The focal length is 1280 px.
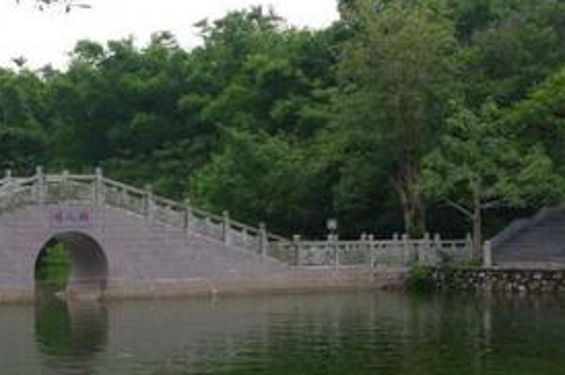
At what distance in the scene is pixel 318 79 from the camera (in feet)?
157

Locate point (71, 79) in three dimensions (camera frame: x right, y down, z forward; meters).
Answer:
(-8.72, -4.47, 52.55)

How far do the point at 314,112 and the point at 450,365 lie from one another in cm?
2719

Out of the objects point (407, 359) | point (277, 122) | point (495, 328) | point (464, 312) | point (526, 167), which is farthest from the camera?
point (277, 122)

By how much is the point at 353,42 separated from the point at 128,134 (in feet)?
39.9

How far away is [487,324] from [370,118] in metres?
15.9

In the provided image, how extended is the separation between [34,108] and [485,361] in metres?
39.1

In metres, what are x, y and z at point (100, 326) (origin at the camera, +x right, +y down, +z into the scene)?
(-3.68, 2.81, 25.53)

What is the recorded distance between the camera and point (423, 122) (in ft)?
131

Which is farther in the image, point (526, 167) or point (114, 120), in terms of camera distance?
point (114, 120)

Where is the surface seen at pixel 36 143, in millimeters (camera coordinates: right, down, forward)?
(-10486, -1902, 54017)

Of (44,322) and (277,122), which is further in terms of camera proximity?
(277,122)

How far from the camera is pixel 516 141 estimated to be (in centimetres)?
3907

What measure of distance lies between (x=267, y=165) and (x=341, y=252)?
21.6 feet

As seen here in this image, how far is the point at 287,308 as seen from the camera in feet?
101

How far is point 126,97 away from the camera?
5146cm

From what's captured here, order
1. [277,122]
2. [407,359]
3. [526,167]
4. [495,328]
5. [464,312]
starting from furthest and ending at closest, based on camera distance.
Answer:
[277,122]
[526,167]
[464,312]
[495,328]
[407,359]

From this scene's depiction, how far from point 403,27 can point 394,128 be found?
3.10m

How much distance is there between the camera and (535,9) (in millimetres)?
45627

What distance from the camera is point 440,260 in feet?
129

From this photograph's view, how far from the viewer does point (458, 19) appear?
48.5 metres

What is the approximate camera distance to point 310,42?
48.7 meters

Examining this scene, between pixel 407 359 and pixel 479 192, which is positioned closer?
pixel 407 359
